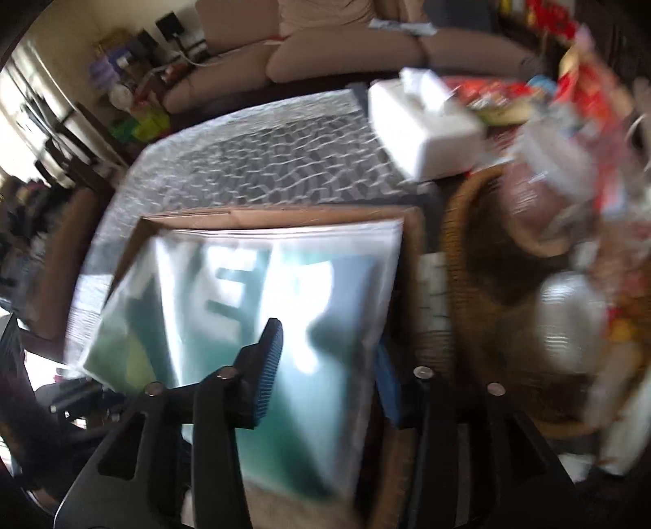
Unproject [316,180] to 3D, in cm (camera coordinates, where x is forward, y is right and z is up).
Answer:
(38.8, -1.0, 13.2)

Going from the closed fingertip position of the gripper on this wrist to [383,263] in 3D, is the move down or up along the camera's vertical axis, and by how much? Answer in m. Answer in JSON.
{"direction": "up", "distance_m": 0.036}

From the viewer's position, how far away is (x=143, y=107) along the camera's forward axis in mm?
1021

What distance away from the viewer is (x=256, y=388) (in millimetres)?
73

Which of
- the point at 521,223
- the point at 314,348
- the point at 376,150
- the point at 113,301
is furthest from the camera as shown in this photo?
the point at 376,150

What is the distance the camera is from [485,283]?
25.6 cm

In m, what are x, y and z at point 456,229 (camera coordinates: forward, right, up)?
(0.225, 0.133, 0.034)

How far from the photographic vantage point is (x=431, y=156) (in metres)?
0.29

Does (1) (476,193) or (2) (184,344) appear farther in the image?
(1) (476,193)

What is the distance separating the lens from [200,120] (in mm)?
1017

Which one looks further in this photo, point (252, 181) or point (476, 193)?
point (252, 181)

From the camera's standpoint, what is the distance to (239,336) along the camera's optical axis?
158 millimetres

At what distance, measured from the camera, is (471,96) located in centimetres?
32.7

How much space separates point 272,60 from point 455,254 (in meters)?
1.09

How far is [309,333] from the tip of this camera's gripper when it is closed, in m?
0.02

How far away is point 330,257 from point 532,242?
0.579 feet

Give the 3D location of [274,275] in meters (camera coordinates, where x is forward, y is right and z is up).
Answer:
(0.165, -0.032, -0.008)

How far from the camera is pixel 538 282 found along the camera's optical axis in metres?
0.15

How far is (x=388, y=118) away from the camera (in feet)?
1.07

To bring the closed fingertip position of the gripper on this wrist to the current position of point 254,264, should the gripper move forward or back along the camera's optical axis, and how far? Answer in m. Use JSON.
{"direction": "forward", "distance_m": 0.044}

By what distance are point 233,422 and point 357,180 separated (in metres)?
0.36

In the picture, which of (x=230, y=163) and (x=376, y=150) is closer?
(x=376, y=150)

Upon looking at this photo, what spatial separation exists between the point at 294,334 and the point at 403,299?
6.7 centimetres

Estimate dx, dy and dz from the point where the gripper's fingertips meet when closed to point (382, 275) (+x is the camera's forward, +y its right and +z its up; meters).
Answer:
(0.009, 0.032, 0.030)

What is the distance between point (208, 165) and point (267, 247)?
427 millimetres

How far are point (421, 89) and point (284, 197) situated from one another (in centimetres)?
27.2

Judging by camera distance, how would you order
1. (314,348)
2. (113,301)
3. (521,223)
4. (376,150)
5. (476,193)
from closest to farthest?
(314,348) < (521,223) < (113,301) < (476,193) < (376,150)
